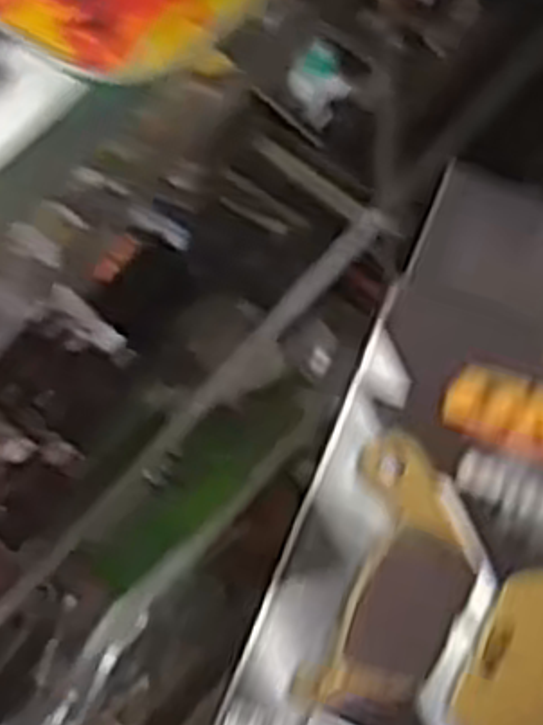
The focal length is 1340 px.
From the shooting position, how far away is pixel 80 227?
0.98 metres

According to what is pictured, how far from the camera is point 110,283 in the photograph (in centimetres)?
98.9

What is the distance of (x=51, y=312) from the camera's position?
0.96 m

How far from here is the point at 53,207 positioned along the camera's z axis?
97.5cm

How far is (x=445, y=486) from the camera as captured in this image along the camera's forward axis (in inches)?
10.05

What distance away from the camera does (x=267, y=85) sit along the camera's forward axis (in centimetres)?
106.8

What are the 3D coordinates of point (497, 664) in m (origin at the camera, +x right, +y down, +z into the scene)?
(0.045, 0.060, 0.264)

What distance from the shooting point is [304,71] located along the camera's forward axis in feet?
3.49

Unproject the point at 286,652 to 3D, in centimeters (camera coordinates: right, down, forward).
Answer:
(0.3, 5.9, 27.2)

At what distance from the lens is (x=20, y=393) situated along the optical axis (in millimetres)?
936

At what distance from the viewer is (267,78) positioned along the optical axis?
3.490ft

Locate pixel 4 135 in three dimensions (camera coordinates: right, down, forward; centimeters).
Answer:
(-10.4, -8.8, 52.1)

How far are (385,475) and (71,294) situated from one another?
0.73m
